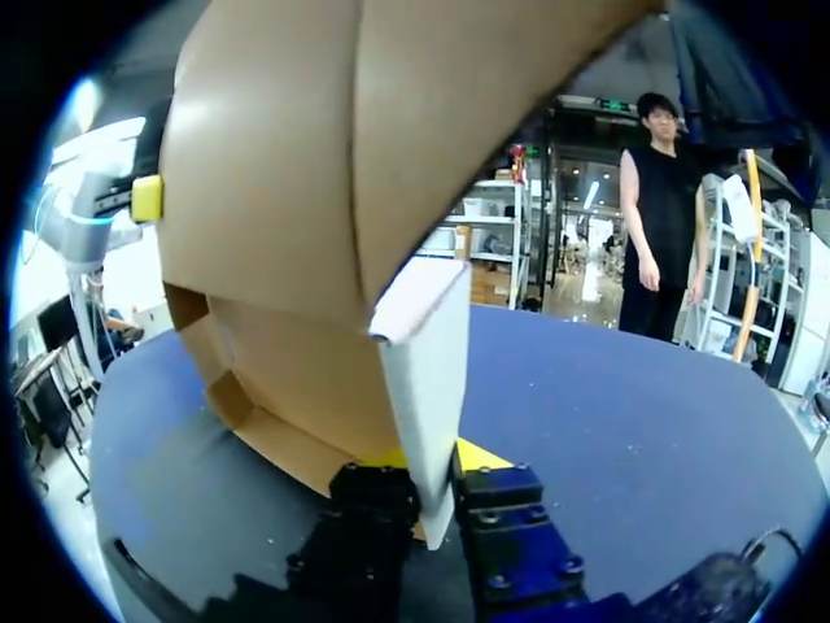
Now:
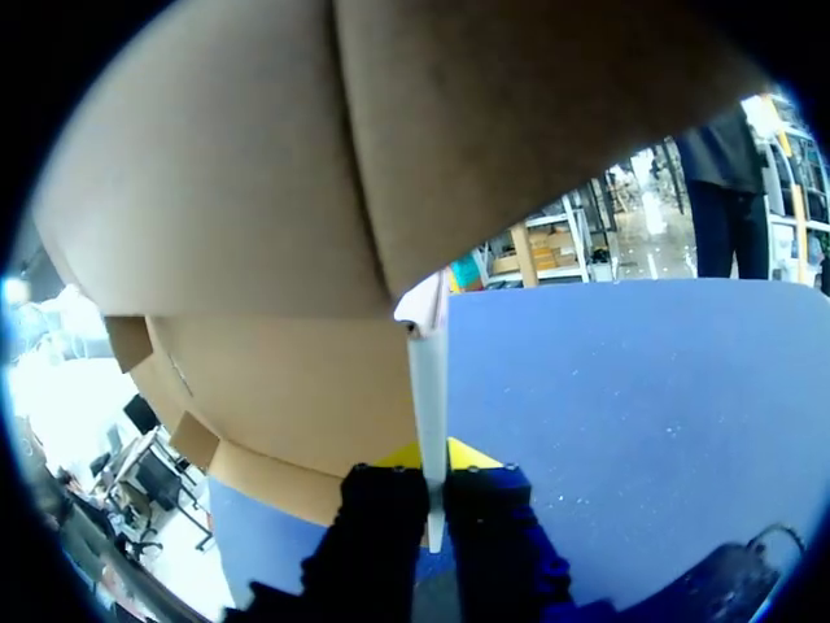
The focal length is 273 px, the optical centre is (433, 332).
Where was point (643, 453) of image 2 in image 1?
[615, 467]
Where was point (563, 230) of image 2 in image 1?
[503, 271]
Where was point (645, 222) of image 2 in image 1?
[581, 288]
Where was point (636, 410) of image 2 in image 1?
[600, 430]
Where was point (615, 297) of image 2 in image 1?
[568, 334]
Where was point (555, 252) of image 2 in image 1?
[489, 289]
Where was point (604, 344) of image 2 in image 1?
[561, 369]
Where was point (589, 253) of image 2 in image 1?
[521, 299]
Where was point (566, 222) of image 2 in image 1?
[509, 264]
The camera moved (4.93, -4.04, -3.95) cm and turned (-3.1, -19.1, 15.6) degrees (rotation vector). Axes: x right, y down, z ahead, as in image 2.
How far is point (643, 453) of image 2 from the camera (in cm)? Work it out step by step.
Same point in image 1: (615, 467)
Lens distortion: too large to triangulate
Estimated depth: about 14.2 cm
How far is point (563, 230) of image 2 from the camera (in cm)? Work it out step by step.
Same point in image 1: (503, 271)
Lens distortion: too large to triangulate
Estimated depth: about 225.1 cm
